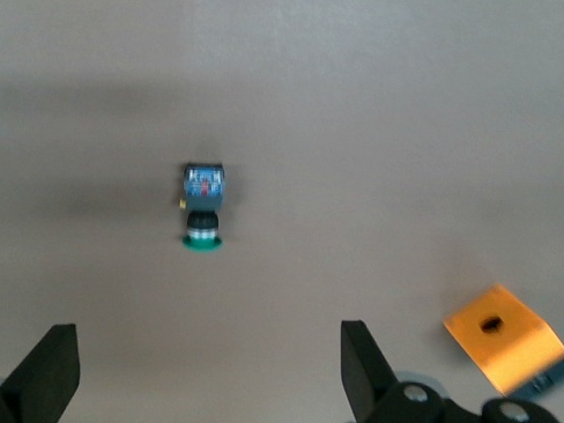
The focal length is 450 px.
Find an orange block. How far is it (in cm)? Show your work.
Pixel: (503, 340)
Edge pixels: (481, 369), (541, 320)
Size in the image = sqrt((541 - 481)^2 + (369 - 320)^2) = 77 px
Actual size: about 7.0 cm
Distance = focal length * actual size / size in the image = 450 * 7.0 / 77 = 40.9 cm
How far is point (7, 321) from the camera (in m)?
0.447
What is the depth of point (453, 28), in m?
0.394
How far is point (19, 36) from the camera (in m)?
0.382
